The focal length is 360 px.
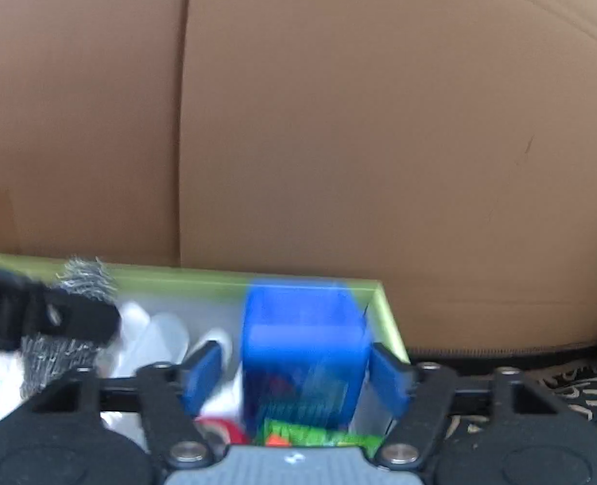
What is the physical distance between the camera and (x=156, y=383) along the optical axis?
8.1 centimetres

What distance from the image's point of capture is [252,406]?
120 mm

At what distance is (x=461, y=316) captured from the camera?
0.246 m

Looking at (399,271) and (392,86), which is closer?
(392,86)

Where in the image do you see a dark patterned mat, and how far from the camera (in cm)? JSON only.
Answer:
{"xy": [588, 395], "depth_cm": 23.1}

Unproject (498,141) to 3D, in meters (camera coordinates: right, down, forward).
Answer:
(0.124, -0.064, 0.193)

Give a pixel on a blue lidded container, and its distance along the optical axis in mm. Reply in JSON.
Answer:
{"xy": [305, 358], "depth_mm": 112}

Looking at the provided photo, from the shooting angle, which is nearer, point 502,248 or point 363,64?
point 363,64

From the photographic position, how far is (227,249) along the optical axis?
0.688 feet

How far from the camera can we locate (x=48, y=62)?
0.158 meters

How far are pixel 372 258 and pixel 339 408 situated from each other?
116 mm

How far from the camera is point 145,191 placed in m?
0.200

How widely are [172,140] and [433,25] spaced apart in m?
0.162

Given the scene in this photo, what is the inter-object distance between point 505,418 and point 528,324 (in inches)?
10.02

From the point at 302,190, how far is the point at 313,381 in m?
0.113

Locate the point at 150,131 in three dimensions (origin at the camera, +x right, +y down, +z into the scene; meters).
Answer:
(-0.084, -0.065, 0.187)

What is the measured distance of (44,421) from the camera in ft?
0.168

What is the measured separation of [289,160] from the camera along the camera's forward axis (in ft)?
0.630

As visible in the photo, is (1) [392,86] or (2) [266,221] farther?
(2) [266,221]
